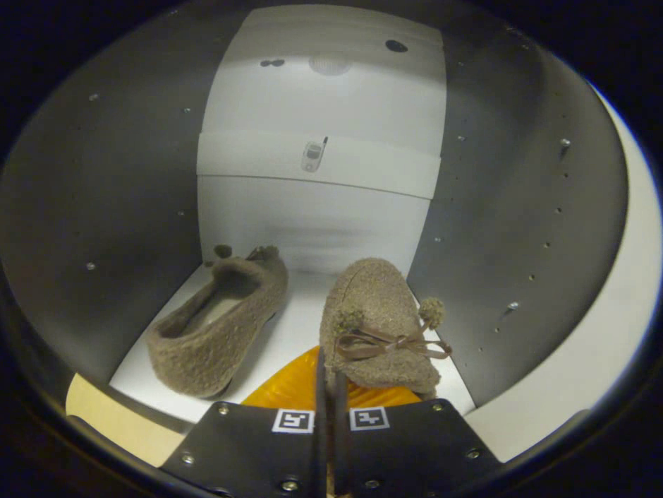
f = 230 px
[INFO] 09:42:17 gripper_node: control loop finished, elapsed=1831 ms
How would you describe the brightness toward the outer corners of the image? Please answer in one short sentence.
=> The outer corners of the image are very dark, almost black.
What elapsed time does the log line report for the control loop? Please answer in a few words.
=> 1831 ms
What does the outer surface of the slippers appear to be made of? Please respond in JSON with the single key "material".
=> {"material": "fuzzy, woolly fabric"}
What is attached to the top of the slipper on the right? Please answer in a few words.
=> A ribbon bow with pom-poms
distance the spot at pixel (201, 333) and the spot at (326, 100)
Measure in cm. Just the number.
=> 33.2
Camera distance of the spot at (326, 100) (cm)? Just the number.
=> 25.4
